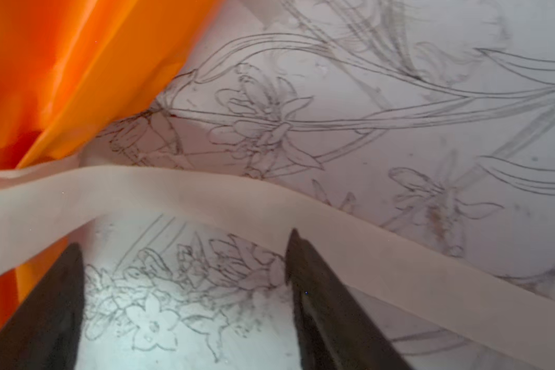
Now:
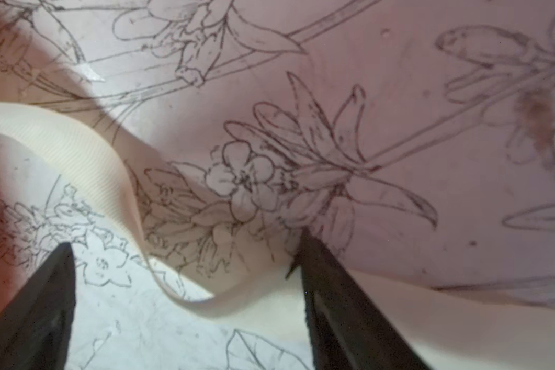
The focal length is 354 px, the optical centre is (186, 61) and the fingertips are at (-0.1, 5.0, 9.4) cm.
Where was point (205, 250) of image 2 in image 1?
[244, 311]
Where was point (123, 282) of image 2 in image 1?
[169, 346]
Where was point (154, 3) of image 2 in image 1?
[238, 124]
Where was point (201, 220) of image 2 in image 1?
[245, 284]
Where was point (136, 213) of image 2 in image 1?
[195, 276]
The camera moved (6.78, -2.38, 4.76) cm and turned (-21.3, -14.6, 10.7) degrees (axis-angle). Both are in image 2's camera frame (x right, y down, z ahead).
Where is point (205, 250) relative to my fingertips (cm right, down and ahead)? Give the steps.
In image 1: (244, 311)
Lens distortion: small
Without the rotation = (244, 311) rotated by (21.3, 14.6, -10.7) degrees = (357, 140)
Parallax in x = 357 − 205 = 152 px
Pixels from centre = 357 − 186 = 171 px
Depth = (focal length × move right − pixels from centre × move ahead) / parallax = (354 × 6.78 − 171 × 4.76) / 152 = (2400.12 − 813.96) / 152 = 1586.16 / 152 = 10.4 cm
Right of the camera ≈ 0.6 cm
Down from the camera ≈ 5.2 cm
Offset = (right, down, depth) − fingertips = (0.6, 5.2, 10.4) − (-0.1, 5.0, 9.4) = (0.7, 0.2, 1.0) cm
If I closed now, would that point be between the fingertips? maybe
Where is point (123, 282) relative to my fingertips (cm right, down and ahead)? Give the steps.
In image 1: (169, 346)
Lens distortion: small
Without the rotation = (169, 346) rotated by (21.3, 14.6, -10.7) degrees = (290, 170)
Parallax in x = 290 − 123 = 167 px
Pixels from centre = 290 − 186 = 104 px
Depth = (focal length × move right − pixels from centre × move ahead) / parallax = (354 × 6.78 − 104 × 4.76) / 167 = (2400.12 − 495.04) / 167 = 1905.08 / 167 = 11.4 cm
Right of the camera ≈ -2.0 cm
Down from the camera ≈ 6.7 cm
Offset = (right, down, depth) − fingertips = (-2.0, 6.7, 11.4) − (-0.1, 5.0, 9.4) = (-1.9, 1.7, 2.0) cm
If I closed now, would that point be between the fingertips? no
